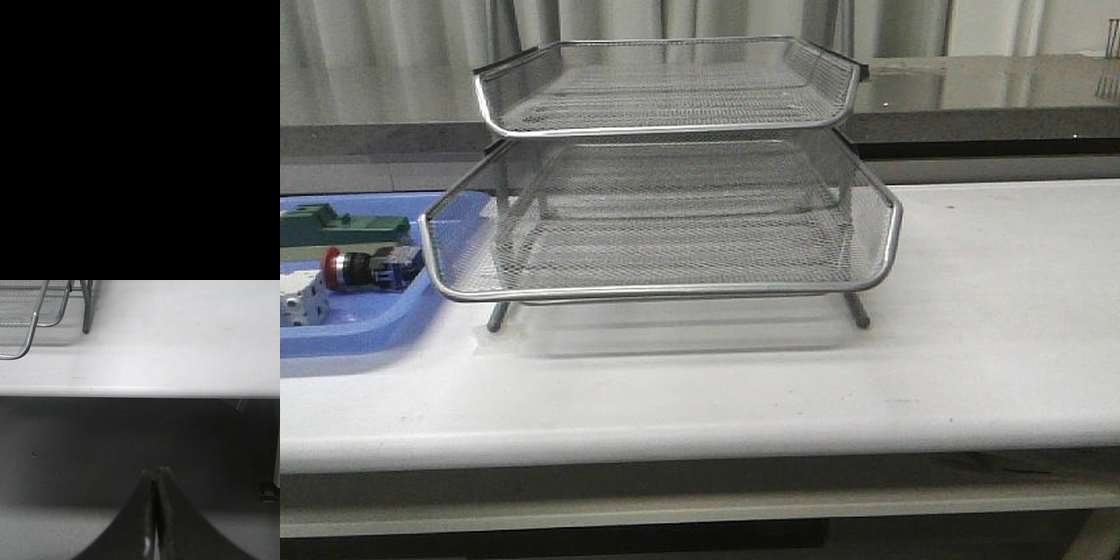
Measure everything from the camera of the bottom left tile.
Distance from point column 190, row 366 to point column 99, row 435, in cm? Format: JSON

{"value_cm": 81.4}

From where this photo was taken, how far away is point column 197, row 351, in cm? Format: JSON

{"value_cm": 46.9}

I'm checking: point column 20, row 409 further than 200cm from the camera? Format: JSON

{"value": false}

Camera-to-point column 183, row 494 range, in cm? Format: JSON

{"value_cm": 9.1}

